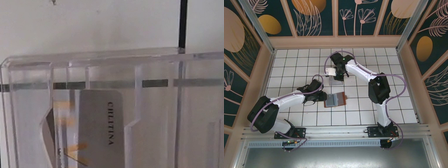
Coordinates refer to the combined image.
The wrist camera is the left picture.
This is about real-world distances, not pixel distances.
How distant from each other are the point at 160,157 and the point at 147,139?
13 millimetres

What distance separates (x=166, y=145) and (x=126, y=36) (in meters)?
0.064

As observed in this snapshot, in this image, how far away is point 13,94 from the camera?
16.8 cm

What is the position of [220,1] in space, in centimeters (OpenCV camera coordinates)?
(5.6, -4.3, 20.0)

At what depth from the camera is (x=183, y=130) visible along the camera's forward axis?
0.200m

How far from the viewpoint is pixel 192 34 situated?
19.7 centimetres

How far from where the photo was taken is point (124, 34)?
0.607 feet

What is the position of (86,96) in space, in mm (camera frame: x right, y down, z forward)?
(-10, 5, 135)

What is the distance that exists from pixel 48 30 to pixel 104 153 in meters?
0.076

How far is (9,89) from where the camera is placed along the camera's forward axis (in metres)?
0.167

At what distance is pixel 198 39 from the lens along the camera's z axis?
19.8cm

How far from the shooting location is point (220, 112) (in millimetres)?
207

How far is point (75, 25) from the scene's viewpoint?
0.177 metres

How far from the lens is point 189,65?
0.650ft

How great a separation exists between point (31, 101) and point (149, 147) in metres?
0.071

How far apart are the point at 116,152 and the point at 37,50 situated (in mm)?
73

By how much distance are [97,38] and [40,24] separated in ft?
0.097

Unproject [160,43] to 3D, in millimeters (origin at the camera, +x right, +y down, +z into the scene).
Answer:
(25, -21, 192)
